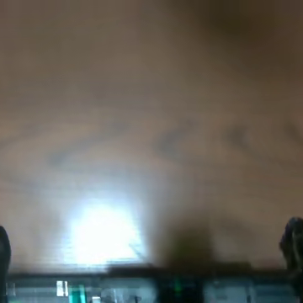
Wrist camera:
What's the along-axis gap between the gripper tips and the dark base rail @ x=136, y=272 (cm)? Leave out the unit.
20.0

